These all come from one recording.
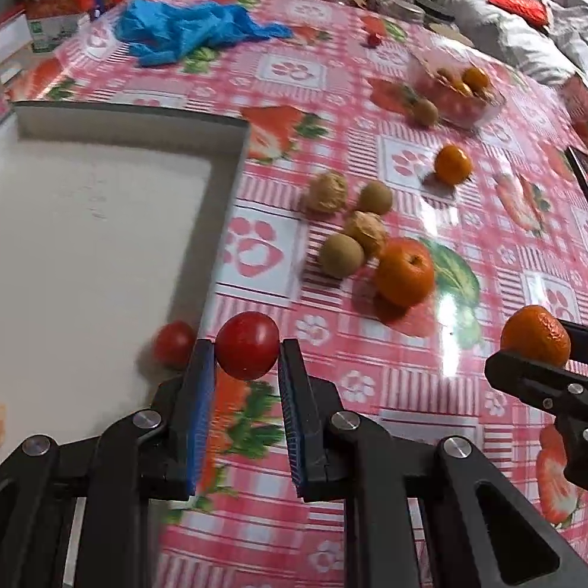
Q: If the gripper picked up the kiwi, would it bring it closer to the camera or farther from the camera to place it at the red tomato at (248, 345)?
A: closer
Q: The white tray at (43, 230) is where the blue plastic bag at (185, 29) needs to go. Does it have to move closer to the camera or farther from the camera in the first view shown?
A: closer
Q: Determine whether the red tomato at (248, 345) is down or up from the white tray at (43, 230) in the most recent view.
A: down
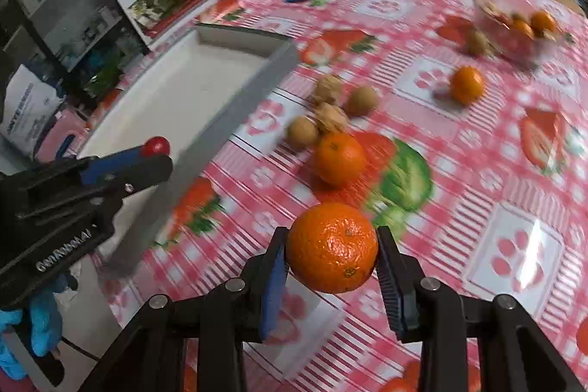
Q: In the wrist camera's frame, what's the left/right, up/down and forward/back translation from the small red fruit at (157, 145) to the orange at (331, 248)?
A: right: 0.113 meters, down: 0.045 meters and back: 0.050 meters
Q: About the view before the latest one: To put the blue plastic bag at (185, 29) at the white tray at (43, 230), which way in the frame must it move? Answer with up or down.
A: down
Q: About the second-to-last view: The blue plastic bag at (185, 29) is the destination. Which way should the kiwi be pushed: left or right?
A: left
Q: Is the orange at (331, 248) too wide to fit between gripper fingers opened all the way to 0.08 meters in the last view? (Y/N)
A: N
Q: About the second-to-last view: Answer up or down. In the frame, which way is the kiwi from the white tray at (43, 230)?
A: up
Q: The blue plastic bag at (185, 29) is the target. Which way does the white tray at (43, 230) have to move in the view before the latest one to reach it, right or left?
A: right
